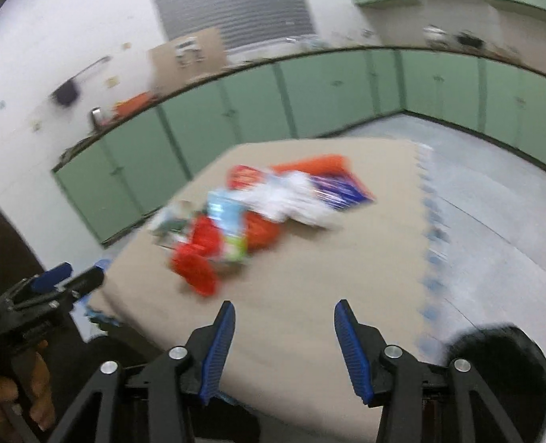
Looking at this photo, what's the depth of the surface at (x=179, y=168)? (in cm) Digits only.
163.1
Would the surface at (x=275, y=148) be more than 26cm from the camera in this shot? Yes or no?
Yes.
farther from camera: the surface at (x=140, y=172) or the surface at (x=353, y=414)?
surface at (x=140, y=172)
